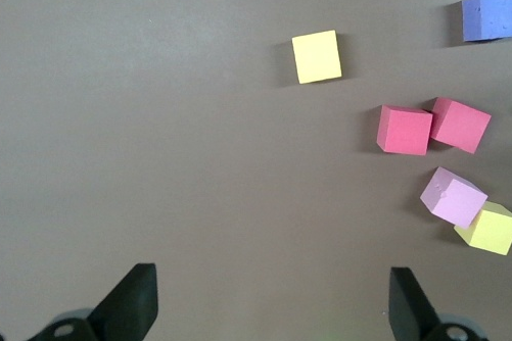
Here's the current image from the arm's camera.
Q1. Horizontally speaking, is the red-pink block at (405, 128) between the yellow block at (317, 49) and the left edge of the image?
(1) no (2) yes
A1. 1

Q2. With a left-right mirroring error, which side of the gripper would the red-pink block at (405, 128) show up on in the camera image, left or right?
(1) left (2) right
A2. 1

